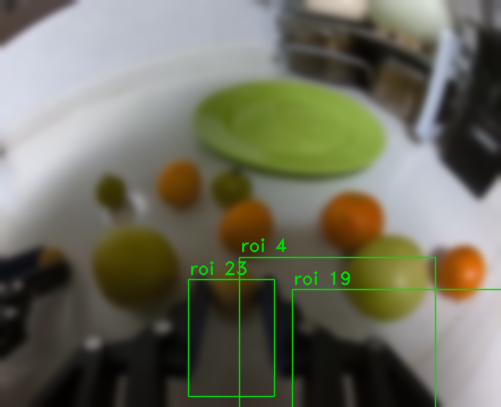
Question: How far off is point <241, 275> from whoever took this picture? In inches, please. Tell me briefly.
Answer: Around 4.5 inches.

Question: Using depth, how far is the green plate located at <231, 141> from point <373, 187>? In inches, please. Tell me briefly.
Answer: Straight line: 5.5 inches.

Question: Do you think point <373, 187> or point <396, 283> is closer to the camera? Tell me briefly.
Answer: Point <396, 283> is the nearer one.

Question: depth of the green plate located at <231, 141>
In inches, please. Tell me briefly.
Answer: Around 8.5 inches.

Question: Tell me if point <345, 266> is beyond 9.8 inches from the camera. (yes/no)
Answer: no

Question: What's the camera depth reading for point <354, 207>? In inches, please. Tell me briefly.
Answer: It's roughly 5.2 inches from the lens.

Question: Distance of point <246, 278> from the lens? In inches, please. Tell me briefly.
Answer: About 4.5 inches from the camera.

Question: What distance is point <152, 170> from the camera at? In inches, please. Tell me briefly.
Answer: It's roughly 8.4 inches from the lens.

